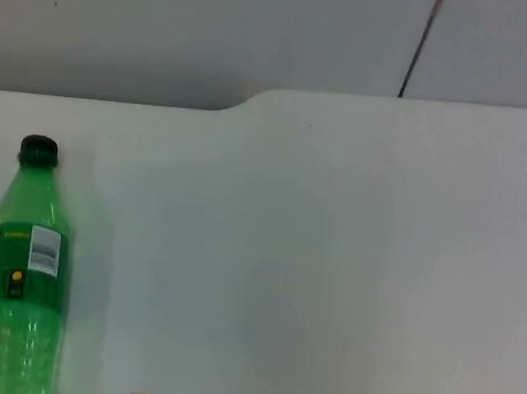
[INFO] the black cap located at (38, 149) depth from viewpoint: 514 mm
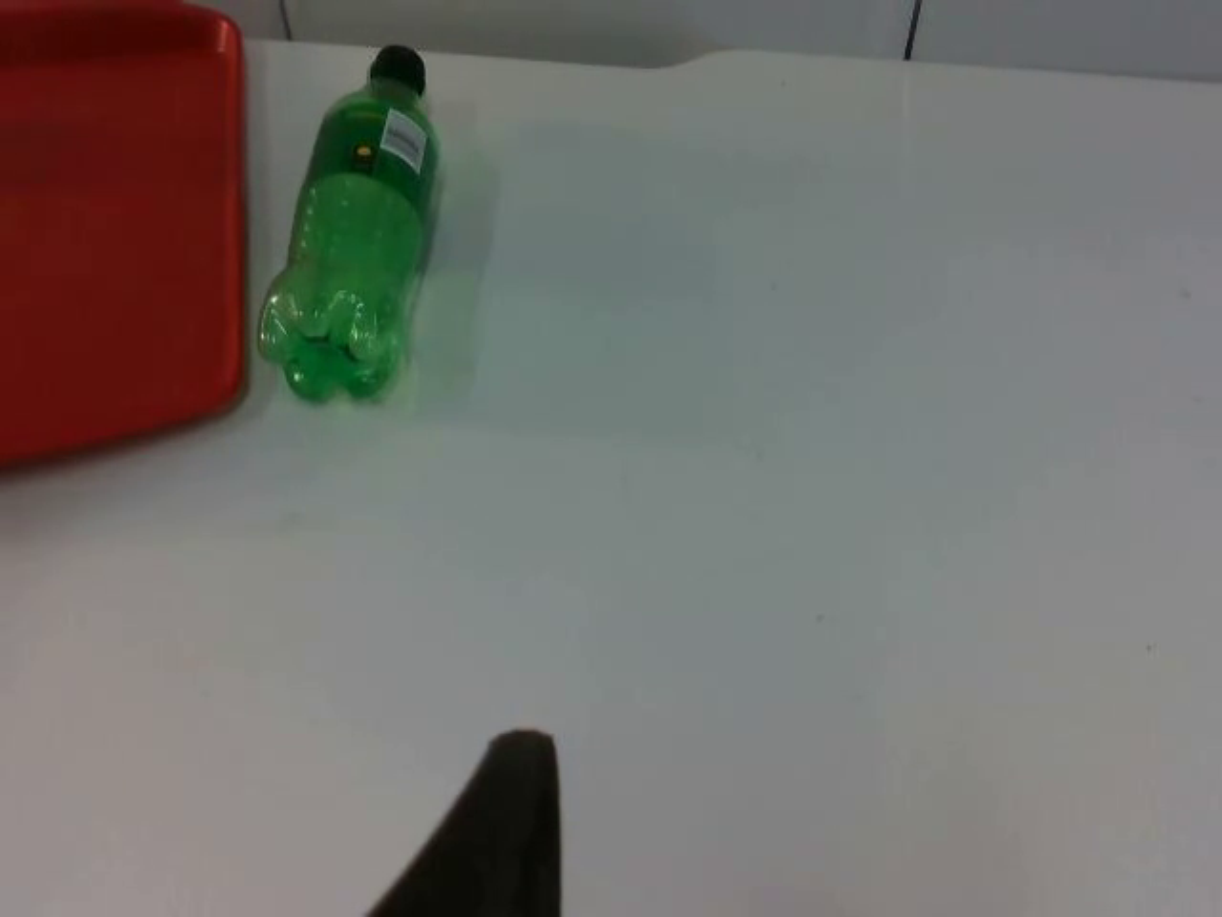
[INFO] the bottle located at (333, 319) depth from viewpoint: 492 mm
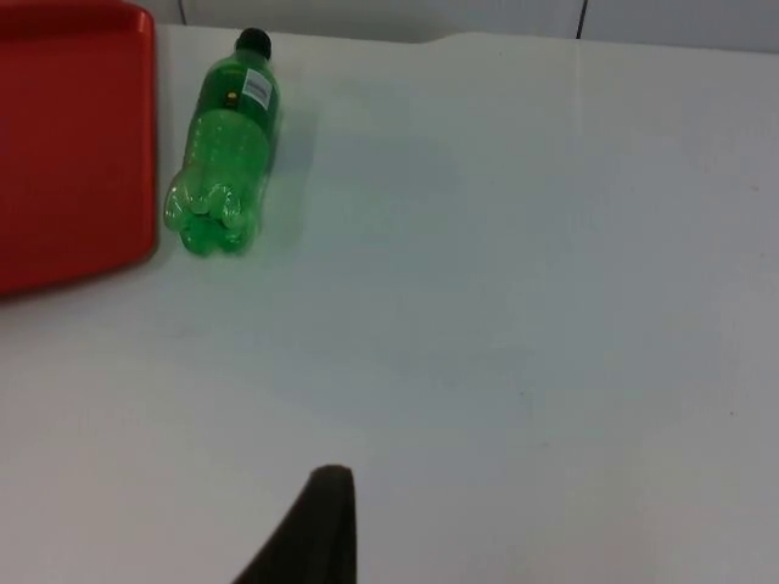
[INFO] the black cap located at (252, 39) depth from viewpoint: 631 mm
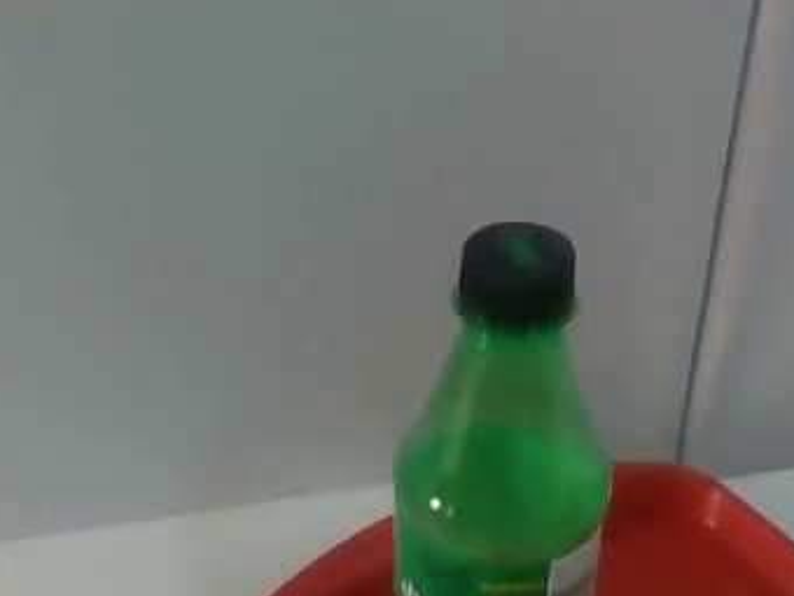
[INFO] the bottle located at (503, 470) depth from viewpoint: 387 mm
